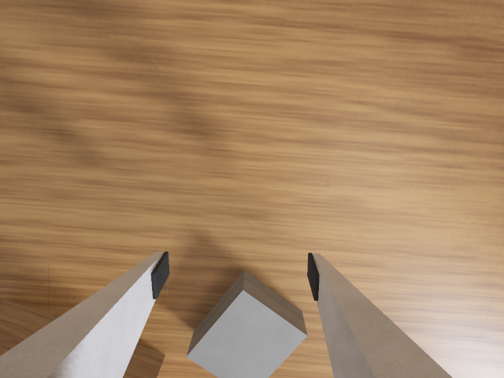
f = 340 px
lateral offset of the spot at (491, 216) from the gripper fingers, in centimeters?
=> Roughly 14.6 cm right for the spot at (491, 216).
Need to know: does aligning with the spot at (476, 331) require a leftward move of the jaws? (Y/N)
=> N.
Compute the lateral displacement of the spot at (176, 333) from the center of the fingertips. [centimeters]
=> From here, 4.3 cm left.
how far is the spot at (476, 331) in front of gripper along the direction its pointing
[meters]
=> That'd be 0.041 m.
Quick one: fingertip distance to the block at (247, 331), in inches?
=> roughly 2.1 in
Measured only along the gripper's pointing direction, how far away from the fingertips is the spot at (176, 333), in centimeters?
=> 4.0 cm ahead.
